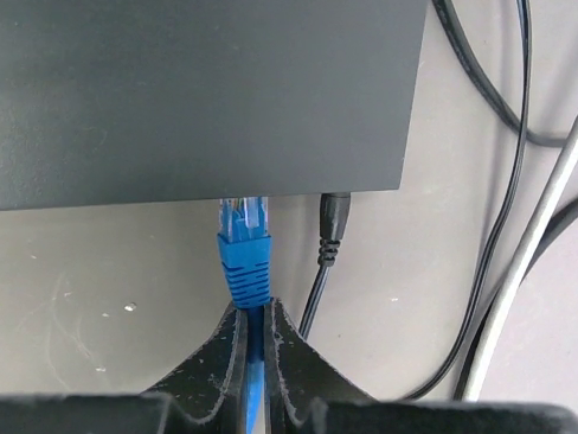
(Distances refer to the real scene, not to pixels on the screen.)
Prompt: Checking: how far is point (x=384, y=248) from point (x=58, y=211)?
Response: Approx. 109 millimeters

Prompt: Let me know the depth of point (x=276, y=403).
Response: Approx. 69 millimeters

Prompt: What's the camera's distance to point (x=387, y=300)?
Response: Approx. 179 millimeters

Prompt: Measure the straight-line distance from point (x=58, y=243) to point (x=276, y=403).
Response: Approx. 81 millimeters

